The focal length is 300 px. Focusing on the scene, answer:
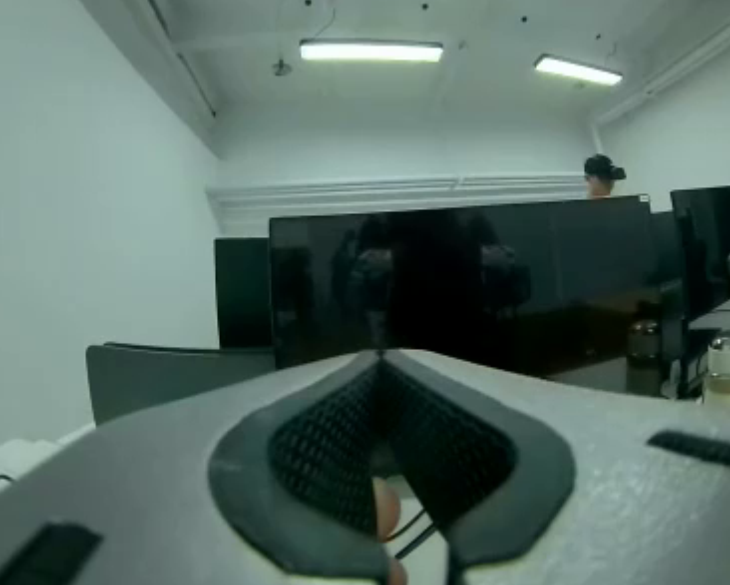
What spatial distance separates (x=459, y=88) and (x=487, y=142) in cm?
73.4

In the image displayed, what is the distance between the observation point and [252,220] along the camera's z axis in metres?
3.084

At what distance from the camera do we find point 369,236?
379 mm

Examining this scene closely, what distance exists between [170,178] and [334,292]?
2.296 metres

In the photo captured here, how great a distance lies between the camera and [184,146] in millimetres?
2141

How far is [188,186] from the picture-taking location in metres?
2.262

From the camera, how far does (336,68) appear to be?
2.453m

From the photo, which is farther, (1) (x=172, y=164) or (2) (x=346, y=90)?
(2) (x=346, y=90)

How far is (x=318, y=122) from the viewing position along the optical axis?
9.711 feet

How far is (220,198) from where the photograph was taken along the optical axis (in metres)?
2.812

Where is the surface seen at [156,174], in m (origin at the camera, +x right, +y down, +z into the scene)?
(-1.486, -0.743, 1.761)

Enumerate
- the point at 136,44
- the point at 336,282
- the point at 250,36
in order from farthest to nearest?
the point at 250,36
the point at 136,44
the point at 336,282

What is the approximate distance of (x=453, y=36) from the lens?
199.5 cm

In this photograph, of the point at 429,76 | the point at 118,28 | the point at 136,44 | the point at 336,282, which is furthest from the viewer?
the point at 429,76

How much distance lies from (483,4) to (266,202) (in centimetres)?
287.4

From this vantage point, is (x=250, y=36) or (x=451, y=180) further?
(x=451, y=180)

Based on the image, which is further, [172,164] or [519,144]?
[519,144]

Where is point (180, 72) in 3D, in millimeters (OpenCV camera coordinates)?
(-1756, -1896, 2014)

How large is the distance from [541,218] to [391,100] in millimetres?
3370

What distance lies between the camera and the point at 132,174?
58.70 inches

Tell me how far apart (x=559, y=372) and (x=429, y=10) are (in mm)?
2898

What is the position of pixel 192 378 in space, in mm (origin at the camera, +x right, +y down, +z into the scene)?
(-292, 160, 496)

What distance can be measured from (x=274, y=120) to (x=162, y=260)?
2.039m
